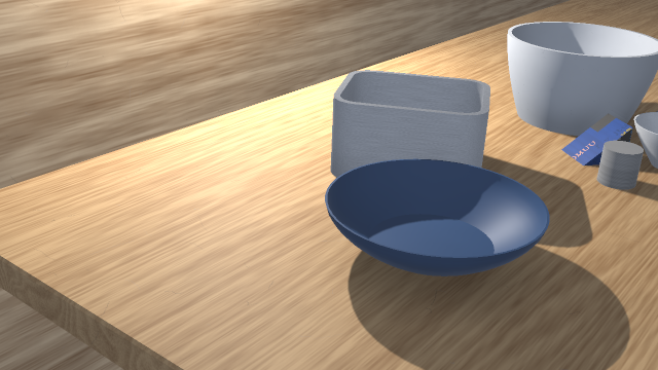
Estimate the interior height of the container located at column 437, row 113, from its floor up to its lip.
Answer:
2.7 inches
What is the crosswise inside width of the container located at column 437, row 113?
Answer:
4.0 inches
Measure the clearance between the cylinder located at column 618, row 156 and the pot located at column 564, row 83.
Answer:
3.5 inches
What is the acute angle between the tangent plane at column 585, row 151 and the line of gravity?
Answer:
51°
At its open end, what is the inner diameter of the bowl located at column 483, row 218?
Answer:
6.3 inches
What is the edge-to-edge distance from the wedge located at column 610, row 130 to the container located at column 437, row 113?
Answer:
3.7 inches
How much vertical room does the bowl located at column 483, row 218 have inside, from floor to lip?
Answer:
1.3 inches
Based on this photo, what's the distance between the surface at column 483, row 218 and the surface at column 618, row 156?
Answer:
6.7 inches
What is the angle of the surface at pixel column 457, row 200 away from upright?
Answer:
53°
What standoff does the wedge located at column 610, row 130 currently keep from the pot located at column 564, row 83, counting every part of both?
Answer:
0.7 inches
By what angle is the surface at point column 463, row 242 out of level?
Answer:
0°
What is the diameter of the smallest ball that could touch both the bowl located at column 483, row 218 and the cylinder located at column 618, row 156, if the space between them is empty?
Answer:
5.6 inches
